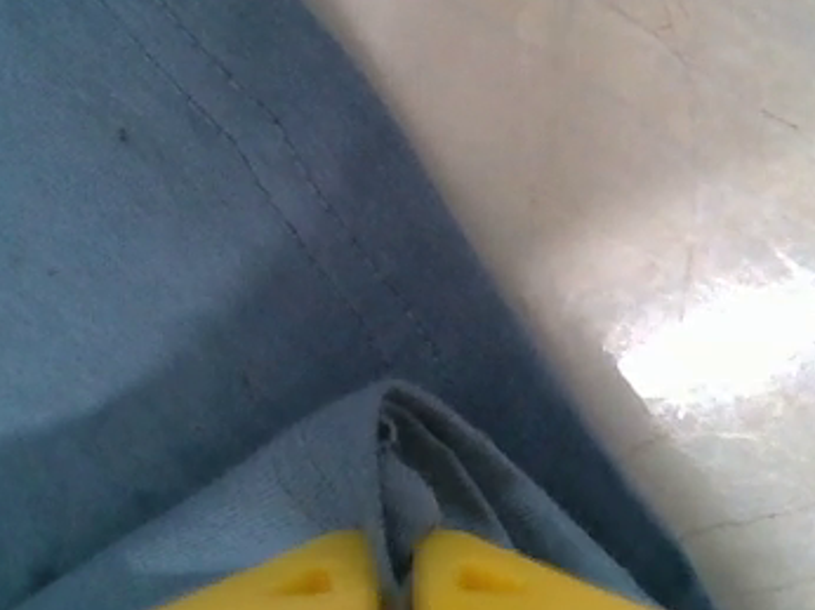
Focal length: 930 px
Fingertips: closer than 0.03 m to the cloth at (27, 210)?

nope

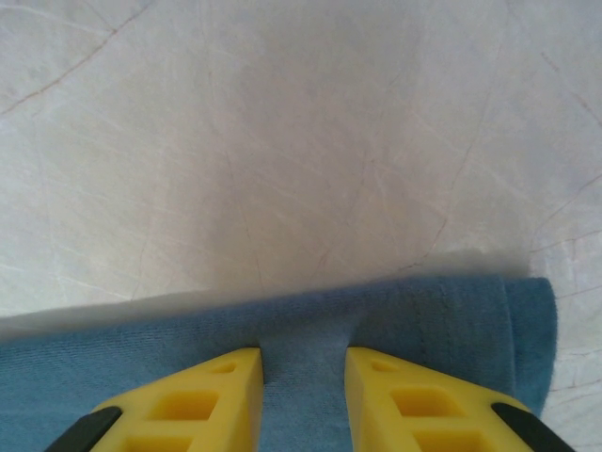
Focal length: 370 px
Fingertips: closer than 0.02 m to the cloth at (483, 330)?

nope

